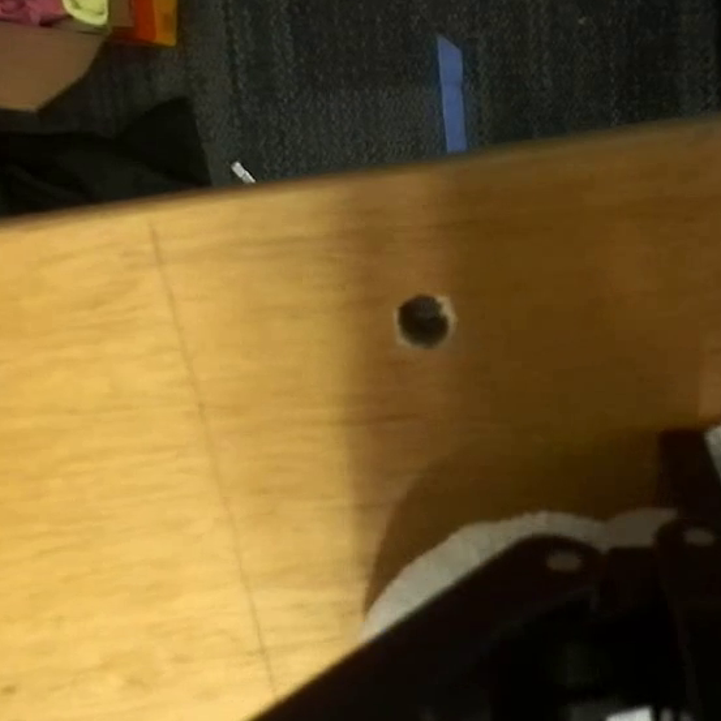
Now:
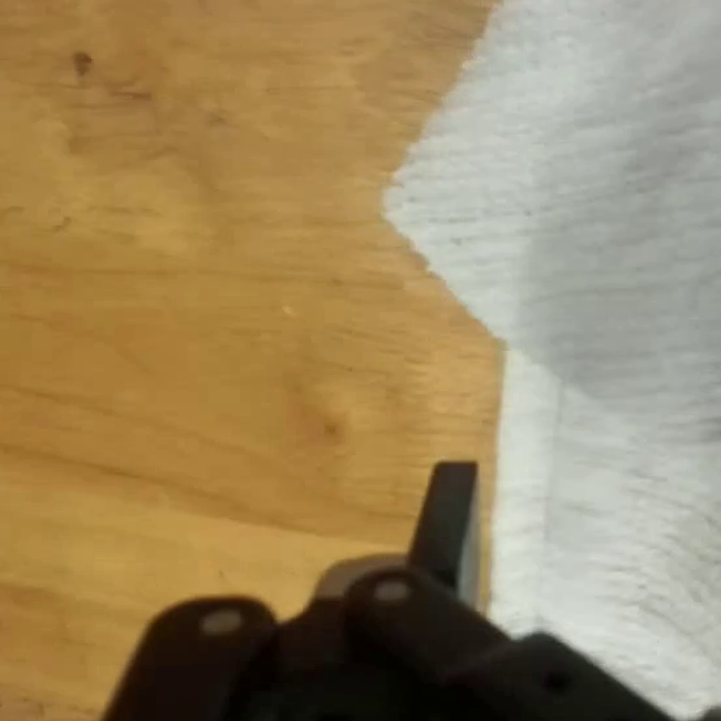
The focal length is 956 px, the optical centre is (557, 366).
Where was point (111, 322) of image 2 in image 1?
out of view
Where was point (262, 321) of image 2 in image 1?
out of view
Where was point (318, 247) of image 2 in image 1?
out of view
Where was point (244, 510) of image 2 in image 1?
out of view
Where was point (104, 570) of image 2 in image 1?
out of view
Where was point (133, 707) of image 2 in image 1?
on the gripper
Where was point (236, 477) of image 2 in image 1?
out of view
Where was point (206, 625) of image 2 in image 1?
on the gripper
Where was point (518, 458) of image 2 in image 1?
out of view
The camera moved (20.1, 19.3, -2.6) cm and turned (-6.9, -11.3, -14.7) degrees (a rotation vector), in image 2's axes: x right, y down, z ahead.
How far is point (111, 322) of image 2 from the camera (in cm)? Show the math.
Same point in image 1: out of view, so can't triangulate
Depth ≈ 25.1 cm
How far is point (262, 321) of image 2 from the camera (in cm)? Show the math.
Same point in image 1: out of view, so can't triangulate
Depth ≈ 24.0 cm
